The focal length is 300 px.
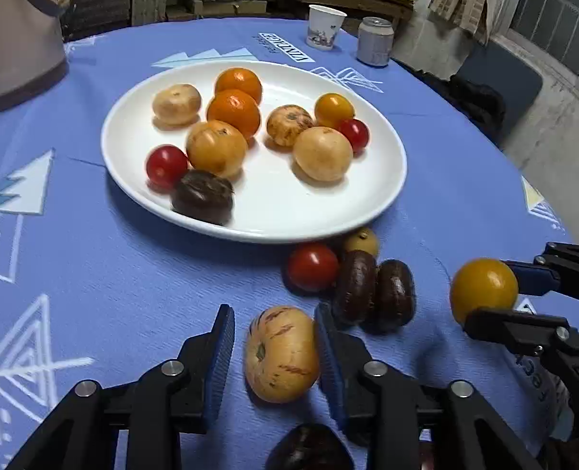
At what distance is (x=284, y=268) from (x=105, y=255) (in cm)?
11.9

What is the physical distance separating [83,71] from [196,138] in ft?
1.15

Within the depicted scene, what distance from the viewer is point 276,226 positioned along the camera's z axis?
0.20 metres

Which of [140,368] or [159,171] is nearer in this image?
[140,368]

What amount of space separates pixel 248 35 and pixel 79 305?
0.55 m

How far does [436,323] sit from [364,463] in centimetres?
10.6

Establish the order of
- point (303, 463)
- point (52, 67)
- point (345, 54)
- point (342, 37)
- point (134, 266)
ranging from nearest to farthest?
1. point (303, 463)
2. point (134, 266)
3. point (52, 67)
4. point (345, 54)
5. point (342, 37)

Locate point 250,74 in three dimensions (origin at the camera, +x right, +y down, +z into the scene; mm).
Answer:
(-34, -148, 241)

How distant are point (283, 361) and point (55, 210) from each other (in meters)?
0.20

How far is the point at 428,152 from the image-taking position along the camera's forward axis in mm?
313

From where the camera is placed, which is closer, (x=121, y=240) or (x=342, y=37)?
(x=121, y=240)

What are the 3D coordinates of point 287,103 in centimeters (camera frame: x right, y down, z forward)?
(-0.1, -14.5, 30.3)

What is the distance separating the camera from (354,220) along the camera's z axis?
0.18 metres

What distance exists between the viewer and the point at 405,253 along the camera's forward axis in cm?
21.3

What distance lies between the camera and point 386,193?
204 millimetres

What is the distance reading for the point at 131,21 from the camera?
0.93m

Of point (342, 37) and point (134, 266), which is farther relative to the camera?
point (342, 37)

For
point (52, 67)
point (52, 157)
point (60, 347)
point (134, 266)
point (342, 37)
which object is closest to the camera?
point (60, 347)

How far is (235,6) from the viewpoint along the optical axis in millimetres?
1051

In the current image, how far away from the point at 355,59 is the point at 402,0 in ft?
4.24

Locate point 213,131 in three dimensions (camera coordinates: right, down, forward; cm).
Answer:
(-5.1, -7.1, 18.7)

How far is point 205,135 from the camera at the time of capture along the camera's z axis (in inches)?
7.21

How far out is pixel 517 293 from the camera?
4.60 inches
